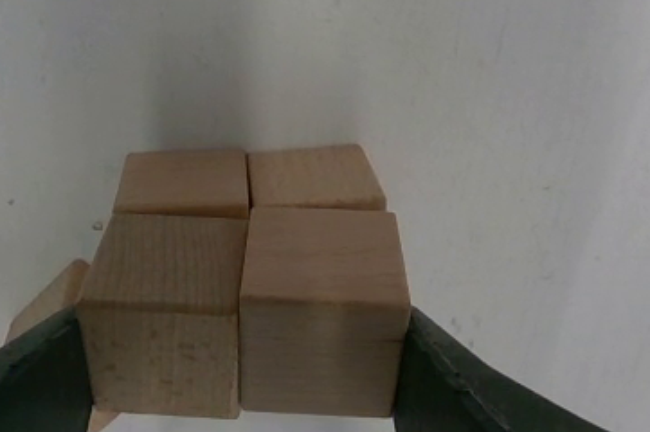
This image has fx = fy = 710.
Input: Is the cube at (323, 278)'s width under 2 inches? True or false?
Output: True.
